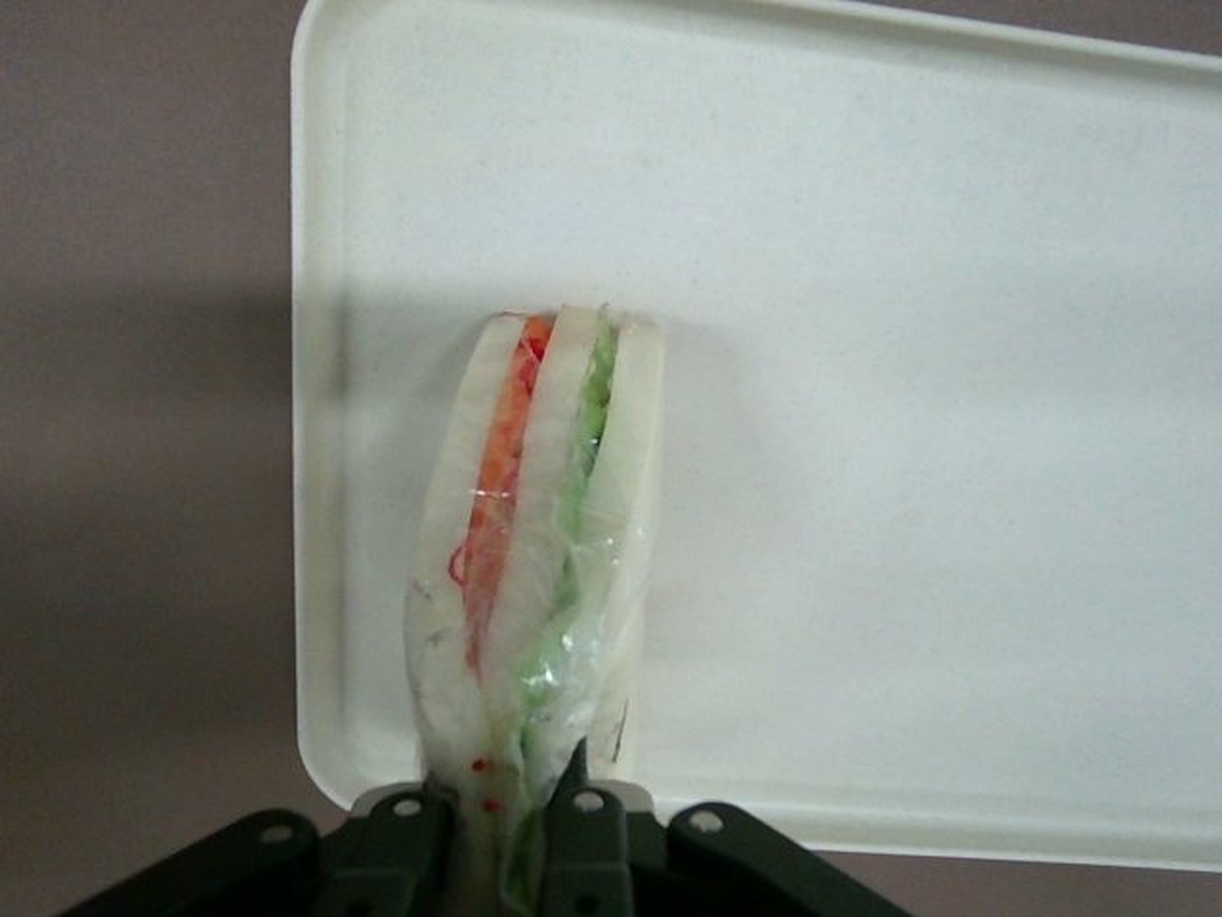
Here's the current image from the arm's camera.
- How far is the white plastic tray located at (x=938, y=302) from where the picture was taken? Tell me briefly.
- I'd estimate 22.5 centimetres.
